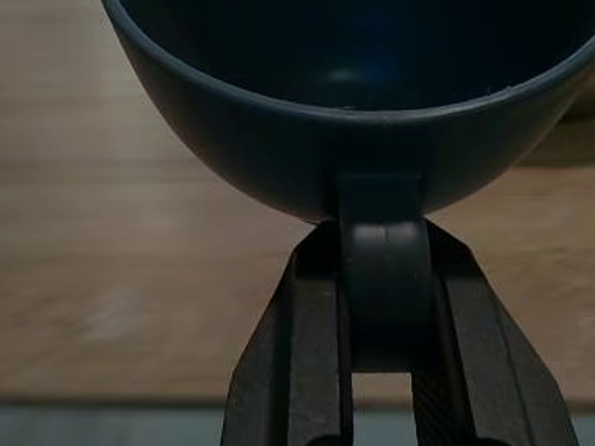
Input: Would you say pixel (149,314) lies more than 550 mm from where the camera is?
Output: no
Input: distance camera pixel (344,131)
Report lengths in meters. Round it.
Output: 0.09 m
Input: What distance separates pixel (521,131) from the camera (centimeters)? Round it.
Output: 9 cm
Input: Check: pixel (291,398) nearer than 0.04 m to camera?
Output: no
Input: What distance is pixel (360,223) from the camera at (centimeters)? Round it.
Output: 9 cm
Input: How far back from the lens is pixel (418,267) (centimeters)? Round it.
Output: 8 cm
